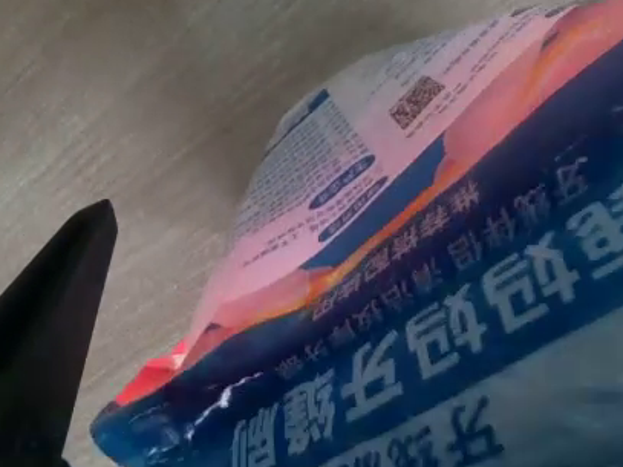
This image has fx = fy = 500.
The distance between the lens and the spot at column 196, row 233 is 22.1 centimetres.
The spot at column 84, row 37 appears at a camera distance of 19.9 centimetres.
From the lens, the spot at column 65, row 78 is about 20.4 centimetres away.
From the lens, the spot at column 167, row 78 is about 20.3 centimetres away.
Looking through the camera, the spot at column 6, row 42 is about 20.0 centimetres away.
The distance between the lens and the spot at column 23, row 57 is 20.2 centimetres.
